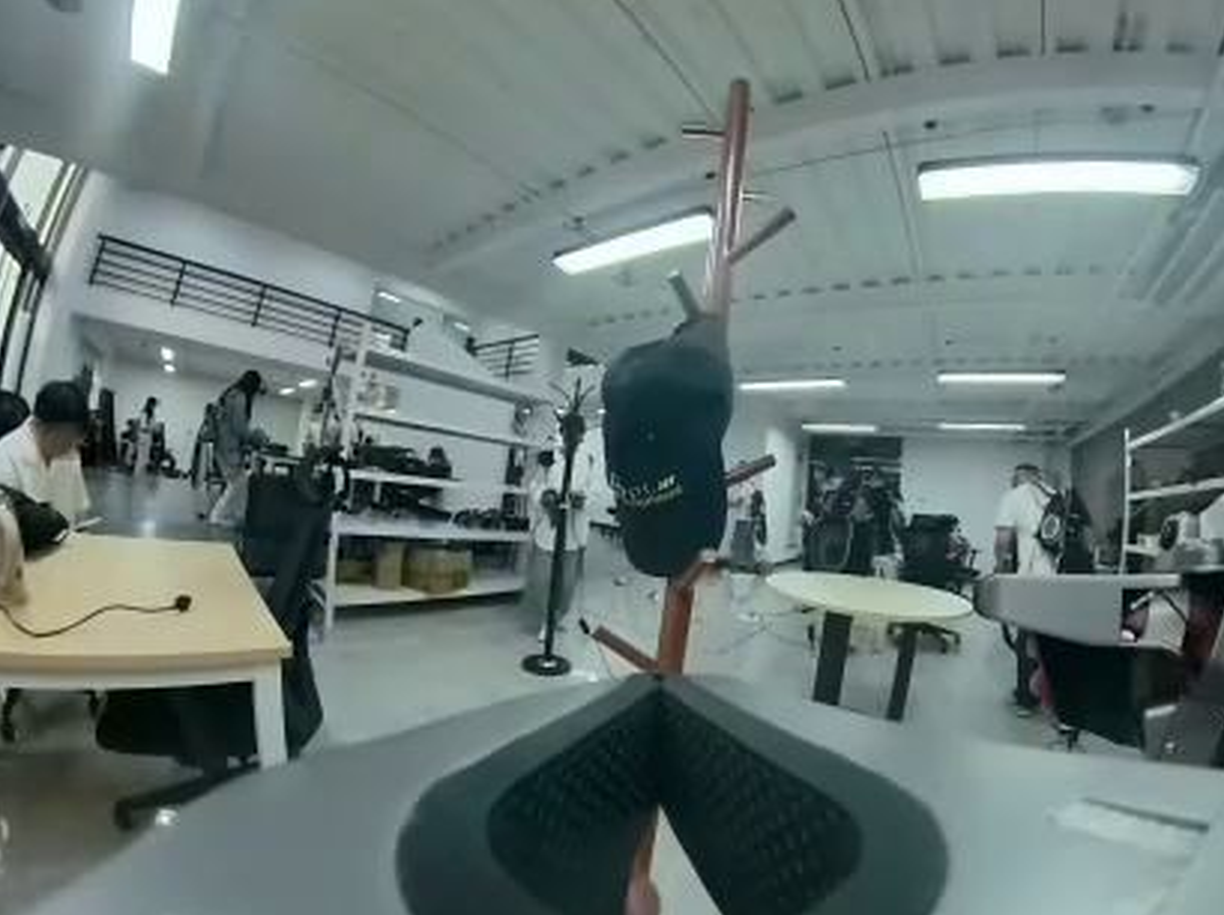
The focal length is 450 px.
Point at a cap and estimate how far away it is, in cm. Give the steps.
Pixel: (668, 396)
Edges: (606, 448), (719, 448)
Span in pixels = 719 - 606 = 113 px
Actual span ≈ 10.8 cm
Depth = focal length × actual span / span in pixels = 450 × 10.8 / 113 = 43.0 cm
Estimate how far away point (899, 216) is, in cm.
230.3
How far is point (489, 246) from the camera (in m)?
2.845
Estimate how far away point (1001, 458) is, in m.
5.093
